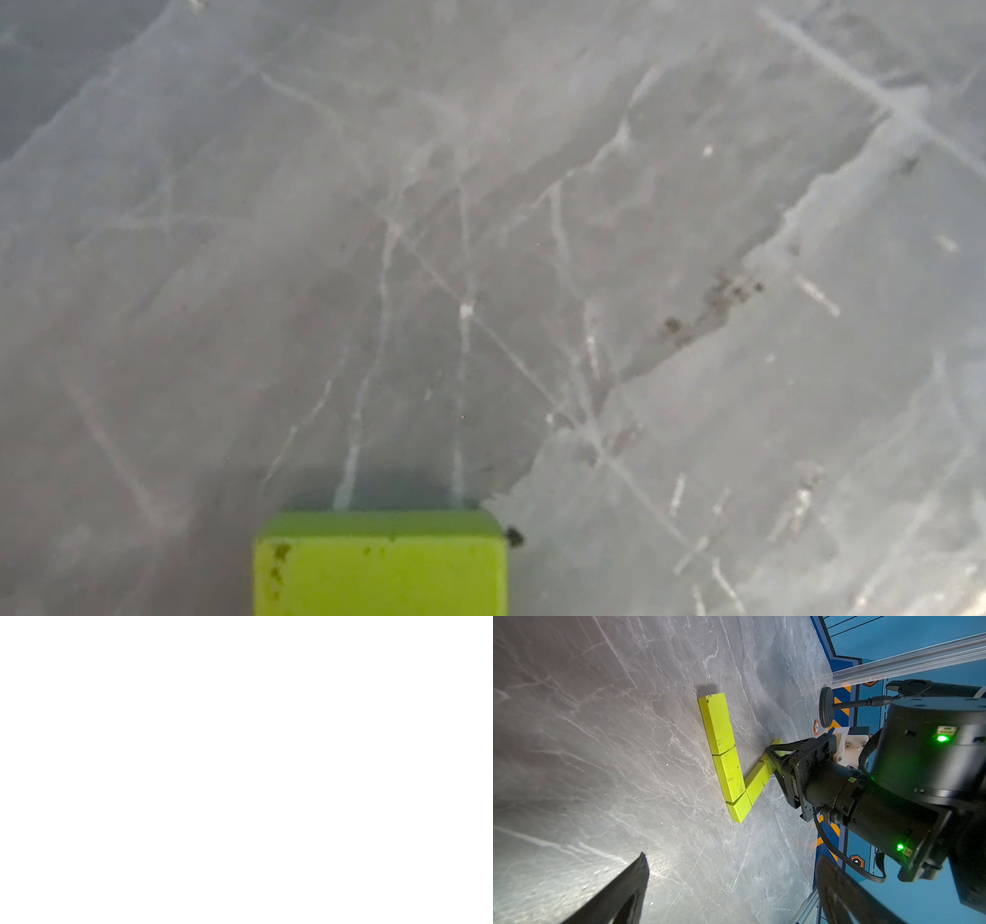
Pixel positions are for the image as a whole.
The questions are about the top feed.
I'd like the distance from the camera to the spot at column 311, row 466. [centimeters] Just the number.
9.7
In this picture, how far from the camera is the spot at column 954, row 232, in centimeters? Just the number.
10.8
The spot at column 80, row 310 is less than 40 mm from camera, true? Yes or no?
No
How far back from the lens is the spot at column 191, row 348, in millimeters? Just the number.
97
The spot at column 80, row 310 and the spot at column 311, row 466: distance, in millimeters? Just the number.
39
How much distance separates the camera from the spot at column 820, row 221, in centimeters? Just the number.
10.6
